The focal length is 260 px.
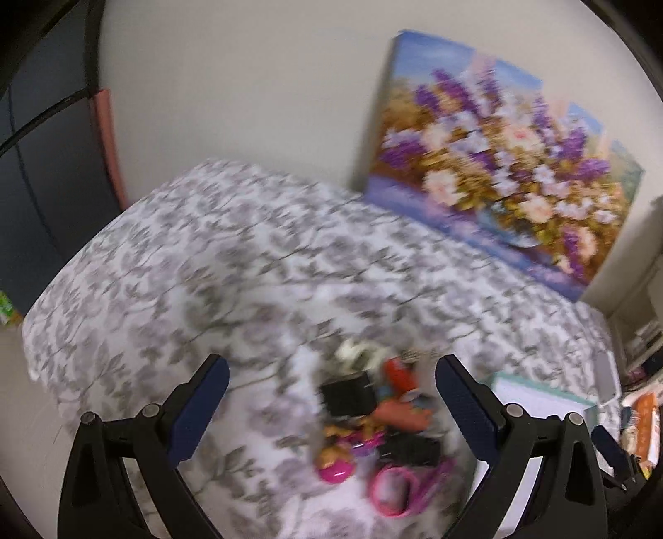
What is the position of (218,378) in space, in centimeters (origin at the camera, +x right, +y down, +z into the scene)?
(-4.7, 4.0, 9.6)

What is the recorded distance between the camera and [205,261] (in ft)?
1.243

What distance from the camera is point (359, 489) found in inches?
8.01

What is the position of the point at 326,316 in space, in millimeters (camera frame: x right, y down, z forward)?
(-5, 42, 339)

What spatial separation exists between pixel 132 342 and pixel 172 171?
820mm

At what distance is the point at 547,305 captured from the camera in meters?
0.396

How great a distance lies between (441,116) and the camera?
14.12 inches

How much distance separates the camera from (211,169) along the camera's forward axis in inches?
23.23

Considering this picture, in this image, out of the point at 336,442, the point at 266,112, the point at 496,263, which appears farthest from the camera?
the point at 266,112

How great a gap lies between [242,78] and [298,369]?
2.291 feet

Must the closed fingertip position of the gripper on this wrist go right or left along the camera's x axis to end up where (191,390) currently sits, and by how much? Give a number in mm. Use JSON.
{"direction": "left", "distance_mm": 50}

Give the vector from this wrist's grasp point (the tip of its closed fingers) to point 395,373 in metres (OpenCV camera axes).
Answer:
(0.073, 0.064, 0.137)

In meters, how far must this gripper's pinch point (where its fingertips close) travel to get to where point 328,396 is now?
0.139

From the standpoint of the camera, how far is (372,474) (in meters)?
0.215

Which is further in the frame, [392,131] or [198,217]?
[198,217]

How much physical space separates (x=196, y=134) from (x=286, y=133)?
0.359 m

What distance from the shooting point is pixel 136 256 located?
0.370 metres

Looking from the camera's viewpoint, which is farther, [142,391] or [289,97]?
[289,97]

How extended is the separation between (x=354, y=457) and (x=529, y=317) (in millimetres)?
398

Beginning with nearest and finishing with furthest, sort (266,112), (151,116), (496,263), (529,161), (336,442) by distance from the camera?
(336,442) → (529,161) → (496,263) → (266,112) → (151,116)

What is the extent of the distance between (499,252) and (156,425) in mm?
587

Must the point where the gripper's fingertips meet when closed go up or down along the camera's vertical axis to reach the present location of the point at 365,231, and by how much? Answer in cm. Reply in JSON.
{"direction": "up", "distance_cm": 13.5}

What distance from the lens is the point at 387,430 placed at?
0.763 feet

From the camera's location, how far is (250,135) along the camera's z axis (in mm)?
581

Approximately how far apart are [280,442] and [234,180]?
558mm

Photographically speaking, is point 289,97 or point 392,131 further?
point 289,97

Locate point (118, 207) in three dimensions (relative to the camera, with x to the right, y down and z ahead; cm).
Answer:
(-134.6, -49.1, 114.6)
